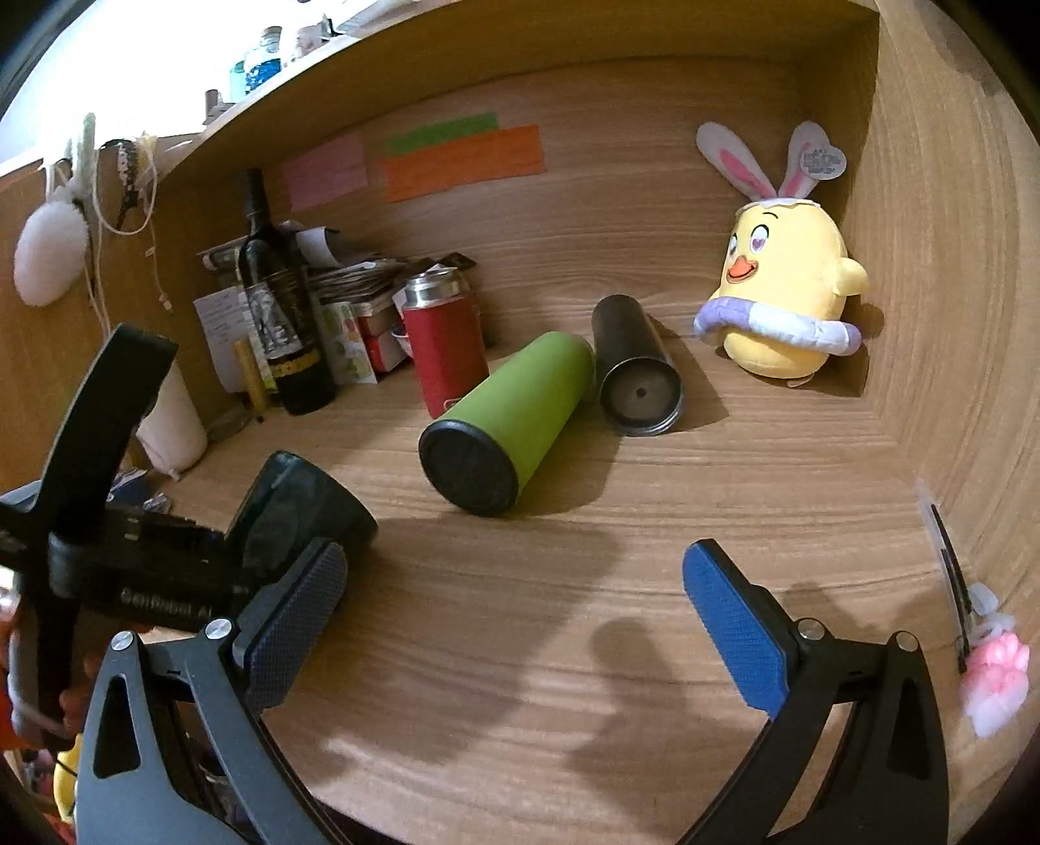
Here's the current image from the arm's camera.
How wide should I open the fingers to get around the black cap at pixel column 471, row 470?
2.6 inches

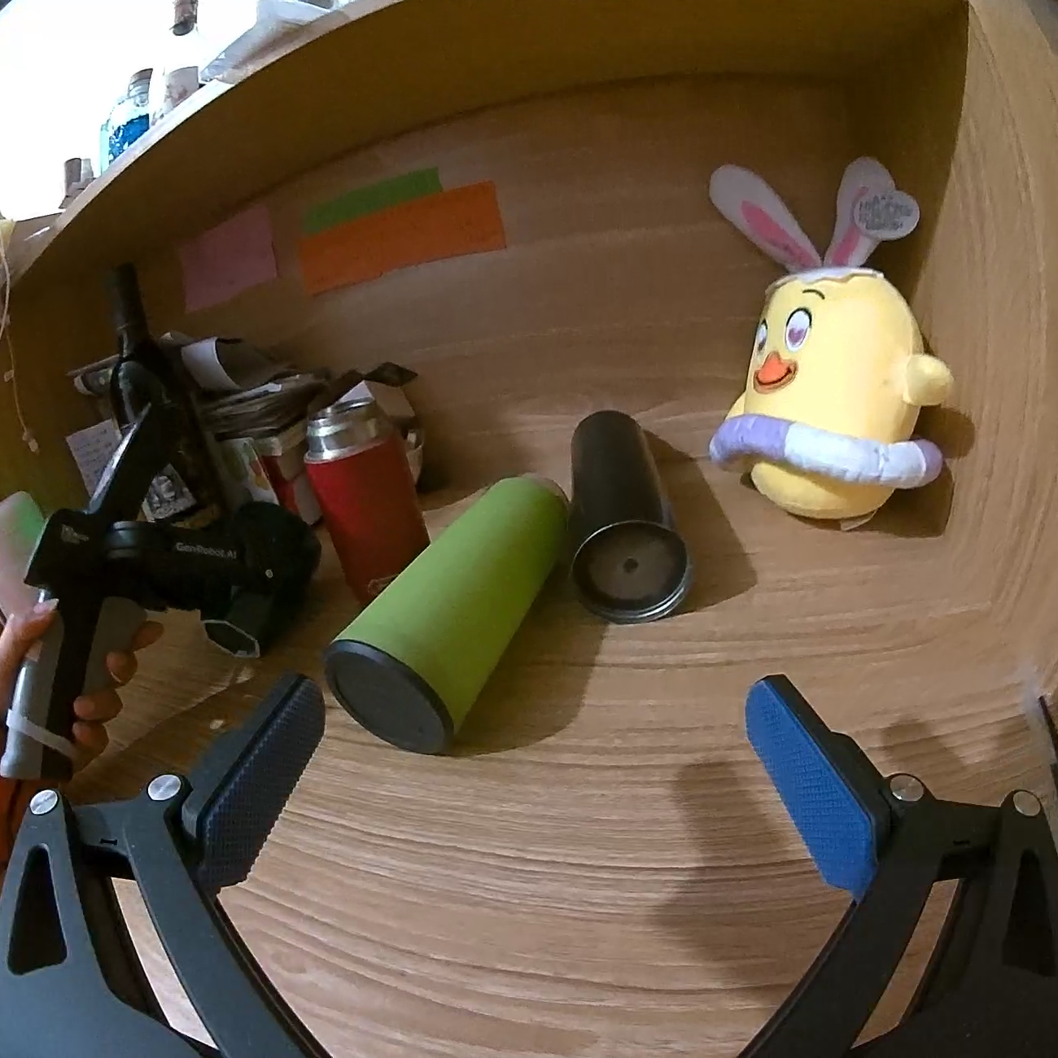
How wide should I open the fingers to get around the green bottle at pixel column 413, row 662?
2.4 inches

